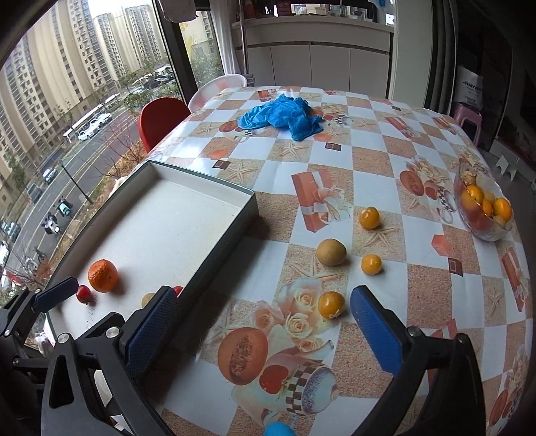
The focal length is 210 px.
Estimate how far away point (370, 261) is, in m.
0.164
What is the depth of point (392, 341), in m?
0.060
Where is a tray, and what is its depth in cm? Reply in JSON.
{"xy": [231, 231], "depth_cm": 18.9}
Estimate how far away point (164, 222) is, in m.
0.242
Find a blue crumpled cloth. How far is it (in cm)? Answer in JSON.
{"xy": [285, 116], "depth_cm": 30.9}
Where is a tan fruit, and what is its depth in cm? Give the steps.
Pixel: (331, 252)
Edges: (331, 238), (331, 266)
Size in the image = 266 - 238 = 28 px
True size ~ 2.5 cm
Depth = focal length * true size / size in the image = 210 * 2.5 / 28 = 18.8 cm
